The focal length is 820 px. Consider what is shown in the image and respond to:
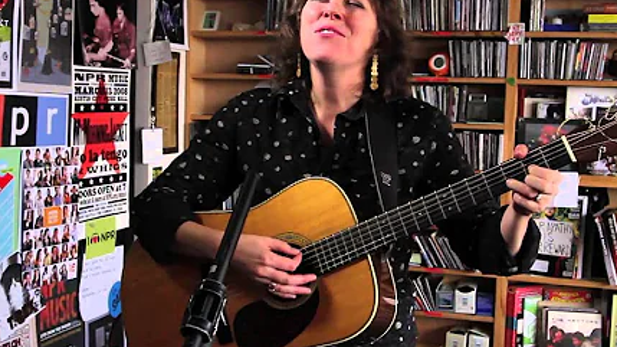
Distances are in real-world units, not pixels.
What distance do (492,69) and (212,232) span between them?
6.80 ft

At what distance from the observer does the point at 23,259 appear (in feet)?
8.53

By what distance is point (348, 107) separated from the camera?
4.92ft

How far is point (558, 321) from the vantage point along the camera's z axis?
326 centimetres

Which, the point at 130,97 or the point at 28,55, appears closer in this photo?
the point at 28,55

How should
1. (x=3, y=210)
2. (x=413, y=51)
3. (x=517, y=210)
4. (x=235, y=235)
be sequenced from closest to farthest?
1. (x=235, y=235)
2. (x=517, y=210)
3. (x=413, y=51)
4. (x=3, y=210)

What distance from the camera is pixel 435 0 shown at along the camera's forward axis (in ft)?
10.9

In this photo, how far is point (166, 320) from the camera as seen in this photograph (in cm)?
158

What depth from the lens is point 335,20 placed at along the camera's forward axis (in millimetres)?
1456

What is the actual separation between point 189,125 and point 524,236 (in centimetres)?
243

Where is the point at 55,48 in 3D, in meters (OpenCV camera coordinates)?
(-0.84, -0.41, 2.69)

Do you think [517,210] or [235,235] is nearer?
[235,235]

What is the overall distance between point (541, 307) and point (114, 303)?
5.56 feet

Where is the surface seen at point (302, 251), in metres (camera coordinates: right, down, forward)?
(-0.01, 0.14, 1.50)

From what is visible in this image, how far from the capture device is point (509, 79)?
3222 mm

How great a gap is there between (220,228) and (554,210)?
2086mm

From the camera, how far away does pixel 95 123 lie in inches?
115

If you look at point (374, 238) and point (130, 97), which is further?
point (130, 97)

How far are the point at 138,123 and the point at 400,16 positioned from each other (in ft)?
6.03

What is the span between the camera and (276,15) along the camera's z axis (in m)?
3.51

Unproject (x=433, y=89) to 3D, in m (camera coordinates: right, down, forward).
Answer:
(0.51, -0.34, 3.37)

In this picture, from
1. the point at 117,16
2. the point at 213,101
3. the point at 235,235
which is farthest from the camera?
the point at 213,101

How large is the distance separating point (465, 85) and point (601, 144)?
203 cm
